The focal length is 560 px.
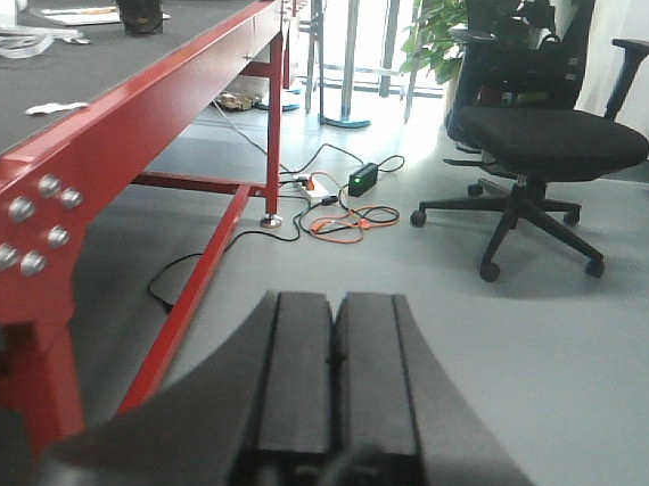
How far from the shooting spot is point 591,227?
83.76 inches

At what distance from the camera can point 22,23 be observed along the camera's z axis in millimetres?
931

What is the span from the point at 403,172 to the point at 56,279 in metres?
2.07

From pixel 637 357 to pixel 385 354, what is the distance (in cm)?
162.9

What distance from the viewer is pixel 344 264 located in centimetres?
176.6

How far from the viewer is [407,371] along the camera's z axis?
3.64 inches

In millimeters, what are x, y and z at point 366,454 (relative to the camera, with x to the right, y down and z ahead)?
(5, 28, 76)

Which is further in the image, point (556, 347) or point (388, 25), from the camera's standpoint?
point (388, 25)

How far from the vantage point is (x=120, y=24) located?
3.306ft

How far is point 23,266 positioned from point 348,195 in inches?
71.08

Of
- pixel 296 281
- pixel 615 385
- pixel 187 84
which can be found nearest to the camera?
pixel 187 84

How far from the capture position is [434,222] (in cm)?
205.6

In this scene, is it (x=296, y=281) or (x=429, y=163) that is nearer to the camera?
(x=296, y=281)

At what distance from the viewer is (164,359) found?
1163mm

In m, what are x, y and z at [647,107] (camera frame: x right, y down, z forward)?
(1.320, -0.556, 2.295)

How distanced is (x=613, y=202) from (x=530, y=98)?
2.257 feet

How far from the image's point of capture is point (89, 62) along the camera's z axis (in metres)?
0.76

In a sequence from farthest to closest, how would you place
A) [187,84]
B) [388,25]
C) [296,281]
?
1. [388,25]
2. [296,281]
3. [187,84]

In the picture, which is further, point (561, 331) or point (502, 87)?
point (502, 87)

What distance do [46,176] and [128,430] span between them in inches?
17.25

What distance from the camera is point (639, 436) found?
4.125ft

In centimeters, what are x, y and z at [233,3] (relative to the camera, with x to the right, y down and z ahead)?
(-21.7, -57.3, 132.3)

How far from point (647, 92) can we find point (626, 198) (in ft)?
1.44
